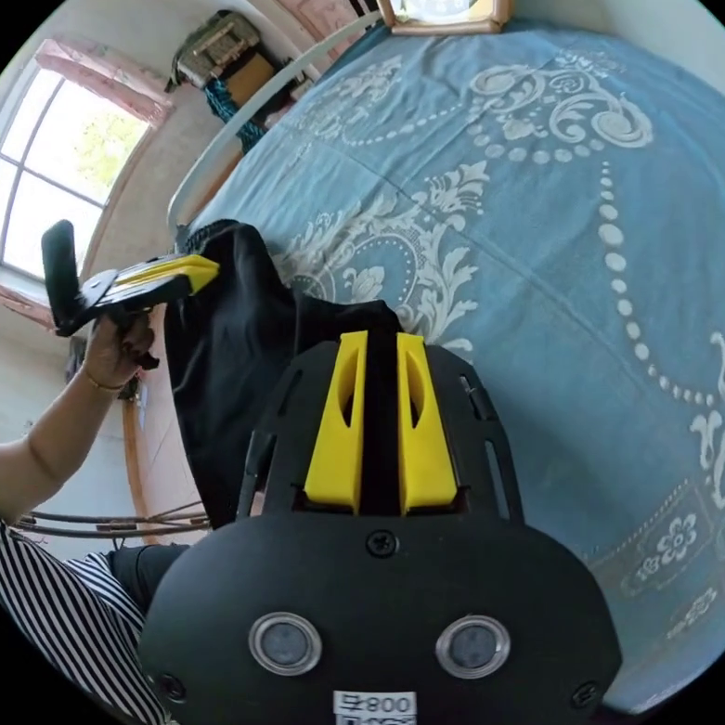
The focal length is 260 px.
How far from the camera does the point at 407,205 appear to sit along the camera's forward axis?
0.222 meters

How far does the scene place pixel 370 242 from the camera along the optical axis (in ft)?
0.780

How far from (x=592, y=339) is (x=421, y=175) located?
0.713 feet

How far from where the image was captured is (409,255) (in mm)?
211

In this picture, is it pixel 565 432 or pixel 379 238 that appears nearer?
pixel 565 432

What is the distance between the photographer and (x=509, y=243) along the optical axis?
0.542ft

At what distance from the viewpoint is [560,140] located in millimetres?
140

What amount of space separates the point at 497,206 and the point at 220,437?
38.5 centimetres

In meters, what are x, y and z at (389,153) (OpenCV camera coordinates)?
(0.027, -0.246, 0.248)

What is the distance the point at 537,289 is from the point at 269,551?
0.197 m

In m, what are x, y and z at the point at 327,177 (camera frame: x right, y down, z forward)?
(-0.053, -0.249, 0.301)

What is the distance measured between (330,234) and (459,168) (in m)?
0.154

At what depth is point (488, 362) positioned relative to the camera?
0.539 ft

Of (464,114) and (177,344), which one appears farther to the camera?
(177,344)

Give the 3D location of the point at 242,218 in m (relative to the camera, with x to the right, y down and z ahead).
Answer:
(-0.227, -0.259, 0.412)

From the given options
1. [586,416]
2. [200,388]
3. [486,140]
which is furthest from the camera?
[200,388]

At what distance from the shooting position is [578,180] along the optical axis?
13.3 centimetres

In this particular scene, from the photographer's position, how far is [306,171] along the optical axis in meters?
0.333

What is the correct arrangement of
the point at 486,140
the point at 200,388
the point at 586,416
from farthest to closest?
the point at 200,388
the point at 486,140
the point at 586,416

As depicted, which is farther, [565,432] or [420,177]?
[420,177]

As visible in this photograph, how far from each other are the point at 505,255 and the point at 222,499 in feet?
1.259

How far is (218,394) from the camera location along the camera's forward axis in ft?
1.020

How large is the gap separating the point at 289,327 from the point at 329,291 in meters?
0.053
